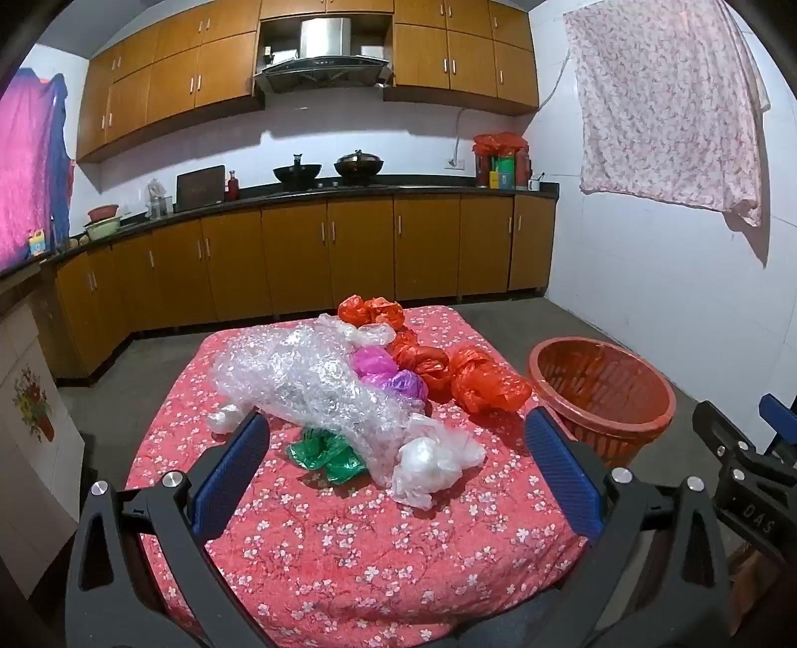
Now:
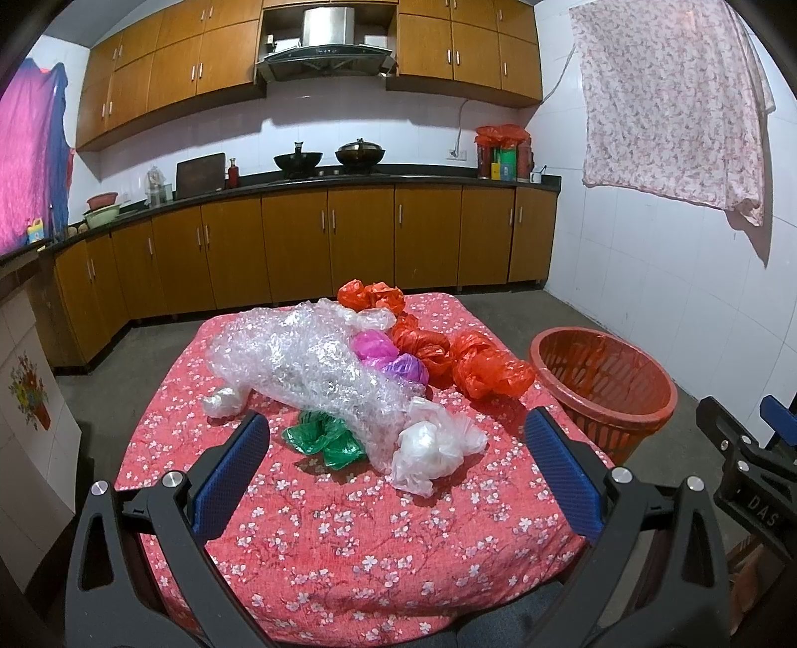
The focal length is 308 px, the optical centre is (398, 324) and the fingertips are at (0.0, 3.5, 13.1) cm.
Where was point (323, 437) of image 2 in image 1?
[324, 452]
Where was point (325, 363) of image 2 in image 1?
[326, 381]
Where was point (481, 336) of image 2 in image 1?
[479, 350]
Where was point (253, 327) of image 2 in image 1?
[255, 345]
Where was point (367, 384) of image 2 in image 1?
[367, 401]
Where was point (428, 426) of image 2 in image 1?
[426, 441]
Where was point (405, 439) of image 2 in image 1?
[405, 455]
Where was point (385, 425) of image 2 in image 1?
[385, 441]
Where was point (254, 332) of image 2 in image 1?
[256, 350]
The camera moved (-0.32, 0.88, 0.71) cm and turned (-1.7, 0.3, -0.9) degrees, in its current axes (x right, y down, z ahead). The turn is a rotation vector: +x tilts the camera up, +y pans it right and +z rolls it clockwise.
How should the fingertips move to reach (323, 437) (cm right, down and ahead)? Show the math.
Same point in image 1: (324, 452)
Lens distortion: small
Without the rotation = (324, 452) rotated by (1.7, -0.3, 0.9) degrees = (321, 440)
Shift in y = 440 - 437 = 3 px, too small to triangulate
Depth by eye ≈ 26.3 cm
Right of the camera ≈ -6.9 cm
Down from the camera ≈ 10.4 cm
Offset = (right, down, depth) - fingertips = (-6.9, 10.4, 26.3) - (0.0, 3.5, 13.1) = (-6.9, 6.9, 13.2) cm
Between the fingers? no
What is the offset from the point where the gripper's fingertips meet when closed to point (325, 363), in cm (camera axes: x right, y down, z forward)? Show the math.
Same point in image 1: (326, 381)
Lens distortion: small
Without the rotation = (326, 381) rotated by (1.7, -0.3, 0.9) degrees = (324, 371)
Shift in y = 371 - 363 = 8 px, too small to triangulate
Depth by eye ≈ 26.2 cm
Right of the camera = (x - centre x) · depth / focal length = (325 - 398) · 26.2 / 308 = -6.2 cm
Down from the camera = (y - centre y) · depth / focal length = (363 - 324) · 26.2 / 308 = 3.3 cm
Offset = (right, down, depth) - fingertips = (-6.2, 3.3, 26.2) - (0.0, 3.5, 13.1) = (-6.2, -0.2, 13.1) cm
Between the fingers? no
